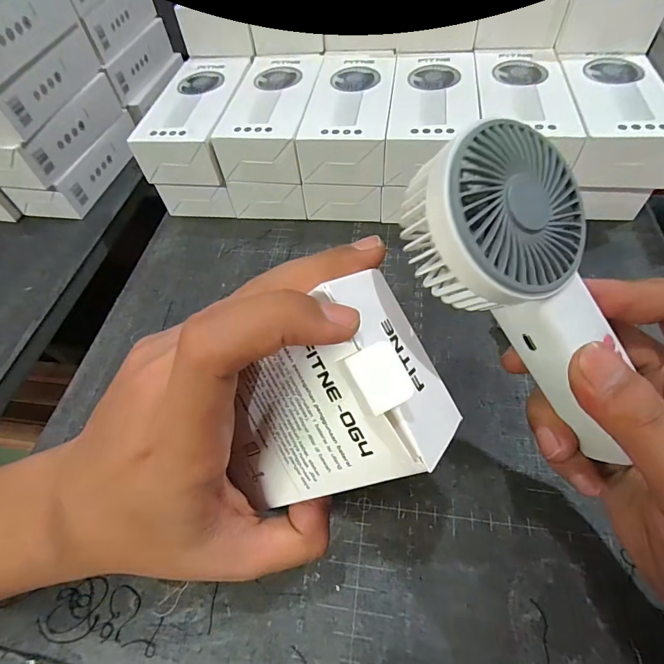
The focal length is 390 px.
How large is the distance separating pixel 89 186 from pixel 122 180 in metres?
0.04

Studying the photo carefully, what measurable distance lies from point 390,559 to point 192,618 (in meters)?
0.11

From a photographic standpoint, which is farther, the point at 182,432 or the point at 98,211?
the point at 98,211

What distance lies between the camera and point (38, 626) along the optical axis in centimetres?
20.4

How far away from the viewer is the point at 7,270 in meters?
0.36

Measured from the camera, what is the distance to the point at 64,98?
1.203ft

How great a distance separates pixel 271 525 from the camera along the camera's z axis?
16.1 cm

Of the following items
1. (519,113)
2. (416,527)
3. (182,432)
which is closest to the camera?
(182,432)

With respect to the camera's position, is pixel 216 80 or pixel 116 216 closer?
pixel 216 80

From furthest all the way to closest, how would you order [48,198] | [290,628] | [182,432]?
[48,198], [290,628], [182,432]

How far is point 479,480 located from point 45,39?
493 millimetres

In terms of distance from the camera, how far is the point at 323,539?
16.1 centimetres

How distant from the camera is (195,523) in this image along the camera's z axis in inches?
5.55

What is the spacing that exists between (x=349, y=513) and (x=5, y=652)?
0.621 feet

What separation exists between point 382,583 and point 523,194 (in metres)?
0.20

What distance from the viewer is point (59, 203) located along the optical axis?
37.8cm

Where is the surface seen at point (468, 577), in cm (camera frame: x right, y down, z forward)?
(7.1, 12.7, 20.2)

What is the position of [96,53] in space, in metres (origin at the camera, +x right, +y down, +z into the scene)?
(-0.241, -0.285, 0.397)

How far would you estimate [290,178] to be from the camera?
1.082ft

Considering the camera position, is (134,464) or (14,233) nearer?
(134,464)

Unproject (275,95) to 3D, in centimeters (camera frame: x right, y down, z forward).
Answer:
(-4.9, -20.5, 33.6)

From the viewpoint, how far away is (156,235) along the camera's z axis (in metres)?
0.37

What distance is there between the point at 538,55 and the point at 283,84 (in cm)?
22.5
